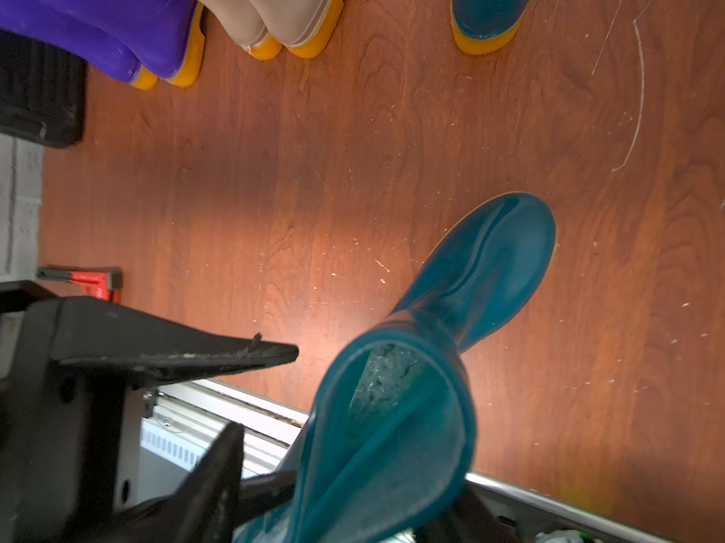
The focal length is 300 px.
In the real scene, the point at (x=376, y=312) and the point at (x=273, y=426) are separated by 18.7 centimeters, point to point.
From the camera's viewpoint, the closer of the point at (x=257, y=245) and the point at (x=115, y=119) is the point at (x=257, y=245).
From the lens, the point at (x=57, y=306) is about 9.2 centimeters away.
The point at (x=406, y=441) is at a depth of 8.3 centimeters.
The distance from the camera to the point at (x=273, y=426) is 36.6 centimeters.
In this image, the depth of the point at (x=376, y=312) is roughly 33.8 centimeters.
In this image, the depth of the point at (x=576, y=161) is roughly 29.3 centimeters.
